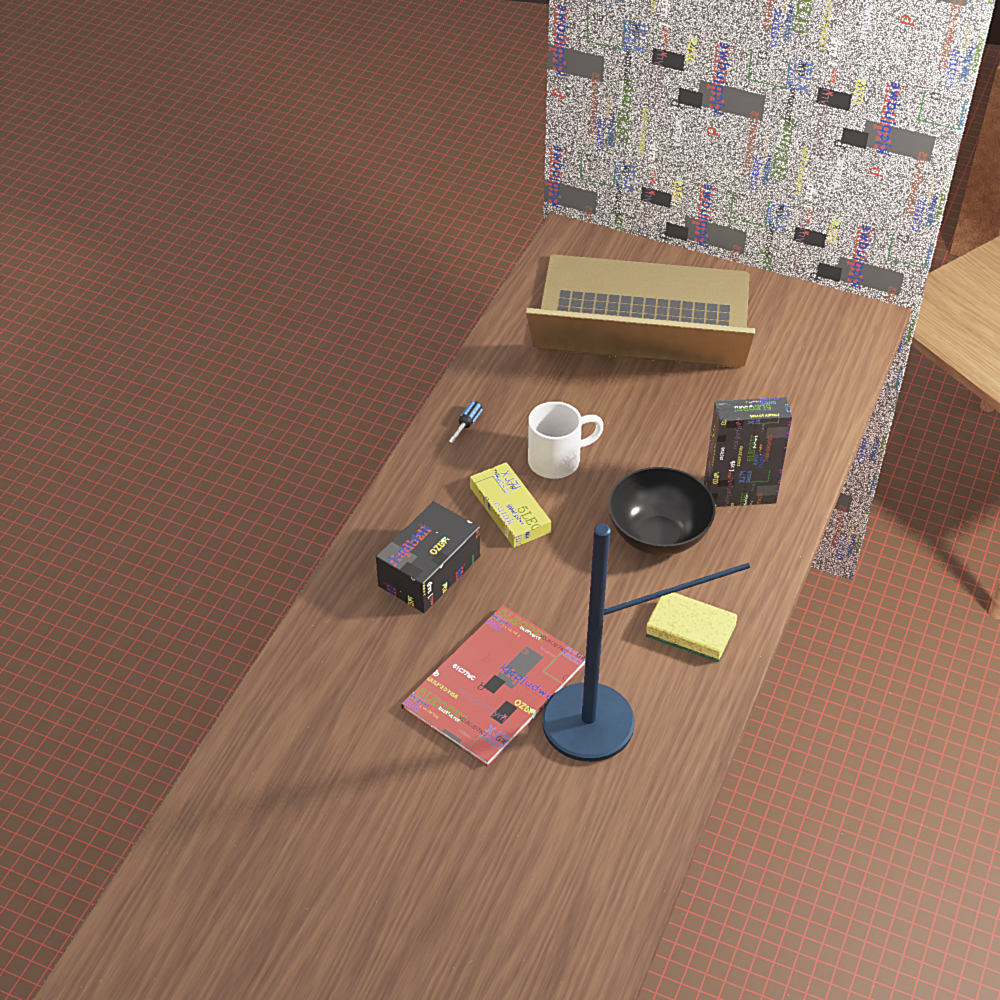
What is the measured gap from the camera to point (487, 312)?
262.7 centimetres

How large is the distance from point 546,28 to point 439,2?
0.303 m

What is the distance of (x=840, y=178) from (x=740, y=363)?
313 mm

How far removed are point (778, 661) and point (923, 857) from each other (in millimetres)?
435

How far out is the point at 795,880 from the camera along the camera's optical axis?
8.846 feet

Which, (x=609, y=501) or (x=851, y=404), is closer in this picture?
(x=609, y=501)

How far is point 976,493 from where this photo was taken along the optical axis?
3.262 meters

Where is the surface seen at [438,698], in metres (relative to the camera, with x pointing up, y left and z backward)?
(-0.248, 0.077, -2.120)

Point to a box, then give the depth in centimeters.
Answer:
(747,450), 227.4 centimeters

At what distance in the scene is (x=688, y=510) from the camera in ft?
7.639

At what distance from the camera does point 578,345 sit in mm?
2522

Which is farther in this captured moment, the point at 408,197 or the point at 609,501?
the point at 408,197

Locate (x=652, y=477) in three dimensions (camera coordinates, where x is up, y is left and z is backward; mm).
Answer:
(31, -210, -2334)

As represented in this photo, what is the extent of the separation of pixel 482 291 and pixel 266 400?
55.0 centimetres

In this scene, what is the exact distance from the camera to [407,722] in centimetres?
210.9

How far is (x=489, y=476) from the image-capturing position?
2359mm

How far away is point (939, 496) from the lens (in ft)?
10.683

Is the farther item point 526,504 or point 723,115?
point 723,115
